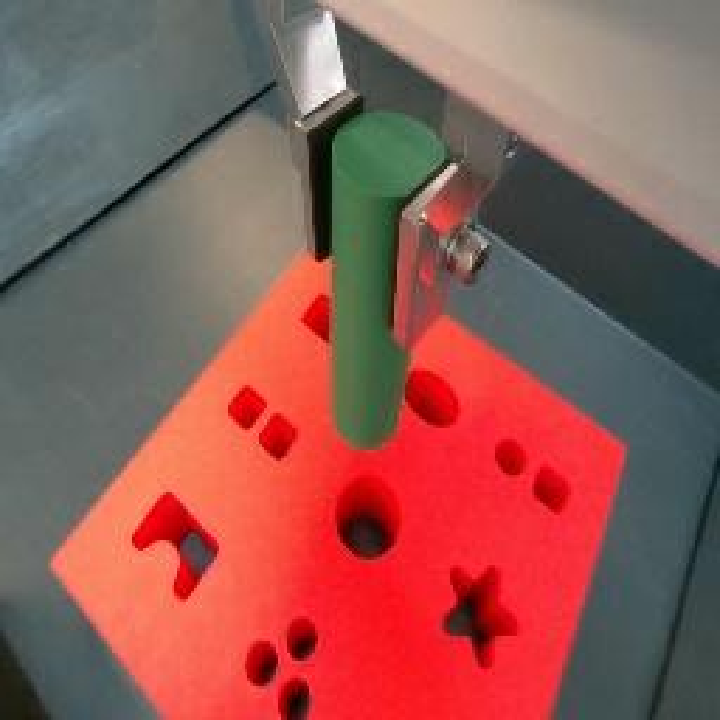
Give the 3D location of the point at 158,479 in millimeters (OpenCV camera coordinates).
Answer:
(-107, 50, 242)

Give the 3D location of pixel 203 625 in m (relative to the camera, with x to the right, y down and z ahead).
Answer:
(-0.072, 0.097, 0.211)

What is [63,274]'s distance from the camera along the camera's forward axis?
36.8 cm

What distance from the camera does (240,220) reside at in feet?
1.313

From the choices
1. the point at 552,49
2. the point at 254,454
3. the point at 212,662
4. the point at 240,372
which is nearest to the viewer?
the point at 552,49

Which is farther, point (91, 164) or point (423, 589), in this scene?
point (91, 164)

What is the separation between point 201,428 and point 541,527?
19.6cm

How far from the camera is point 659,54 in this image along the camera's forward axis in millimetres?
55

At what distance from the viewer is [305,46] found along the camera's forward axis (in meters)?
0.124

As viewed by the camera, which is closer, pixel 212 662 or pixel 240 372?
pixel 212 662

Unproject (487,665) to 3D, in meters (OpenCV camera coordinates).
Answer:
(0.066, 0.112, 0.212)

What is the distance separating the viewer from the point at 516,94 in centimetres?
7.0

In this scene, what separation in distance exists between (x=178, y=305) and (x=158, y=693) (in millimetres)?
223

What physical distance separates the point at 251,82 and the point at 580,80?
47.9 cm

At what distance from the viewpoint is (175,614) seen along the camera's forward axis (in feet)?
0.698

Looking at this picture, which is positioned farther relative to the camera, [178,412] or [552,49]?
[178,412]

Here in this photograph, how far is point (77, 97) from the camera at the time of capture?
386mm

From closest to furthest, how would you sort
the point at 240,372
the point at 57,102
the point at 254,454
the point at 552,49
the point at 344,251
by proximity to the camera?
1. the point at 552,49
2. the point at 344,251
3. the point at 254,454
4. the point at 240,372
5. the point at 57,102

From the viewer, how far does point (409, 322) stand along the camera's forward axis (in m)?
0.133

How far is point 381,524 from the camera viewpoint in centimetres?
27.7

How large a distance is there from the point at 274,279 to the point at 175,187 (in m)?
0.134

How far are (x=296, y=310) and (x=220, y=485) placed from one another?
0.100 m

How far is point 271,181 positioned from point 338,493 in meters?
0.269
